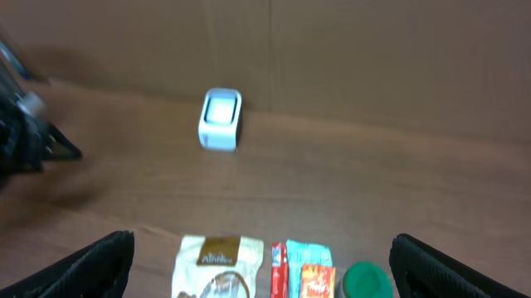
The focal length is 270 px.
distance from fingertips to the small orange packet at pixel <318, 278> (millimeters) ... 376
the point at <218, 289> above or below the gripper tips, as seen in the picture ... below
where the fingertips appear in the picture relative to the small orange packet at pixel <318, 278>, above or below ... above
